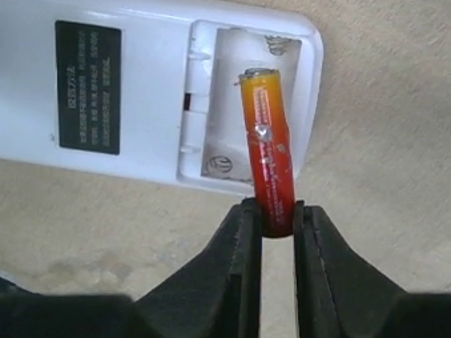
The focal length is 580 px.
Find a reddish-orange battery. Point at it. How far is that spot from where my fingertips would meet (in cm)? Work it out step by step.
Where the fingertips would meet: pixel (280, 210), depth ≈ 14.8 cm
Reddish-orange battery: pixel (262, 103), depth ≈ 14.1 cm
Forward = object depth − fingertip depth = 14.1 − 14.8 = -0.7 cm
Right of the fingertips ≈ -0.4 cm
Down from the fingertips ≈ -2.7 cm
Straight-line distance = √(forward² + right² + down²) = √((-0.7)² + (-0.4)² + (-2.7)²) = 2.8 cm
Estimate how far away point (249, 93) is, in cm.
14.2
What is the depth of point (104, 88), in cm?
15.2
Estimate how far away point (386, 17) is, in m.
0.162
